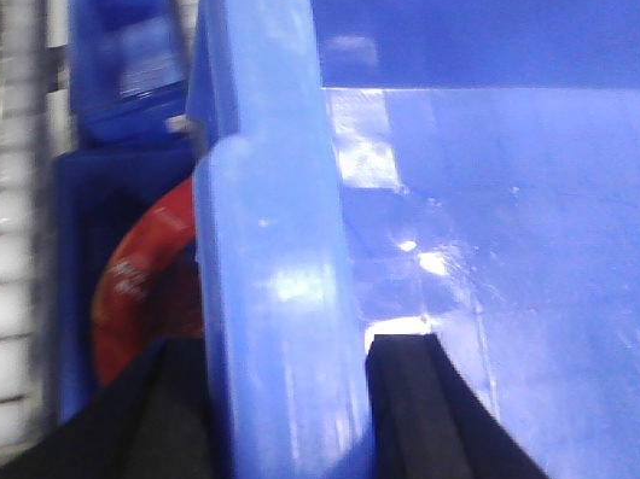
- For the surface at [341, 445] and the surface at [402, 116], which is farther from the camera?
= surface at [402, 116]
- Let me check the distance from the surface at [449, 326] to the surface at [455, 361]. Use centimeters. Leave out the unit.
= 1.6
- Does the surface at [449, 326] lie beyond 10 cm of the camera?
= yes
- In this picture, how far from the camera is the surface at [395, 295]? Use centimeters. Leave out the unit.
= 29.2
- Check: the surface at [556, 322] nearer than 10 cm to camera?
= no
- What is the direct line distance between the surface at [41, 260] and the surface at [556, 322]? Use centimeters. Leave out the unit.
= 31.8
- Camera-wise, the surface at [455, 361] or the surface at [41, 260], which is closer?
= surface at [455, 361]
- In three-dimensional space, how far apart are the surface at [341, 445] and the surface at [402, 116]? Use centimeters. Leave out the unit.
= 25.1
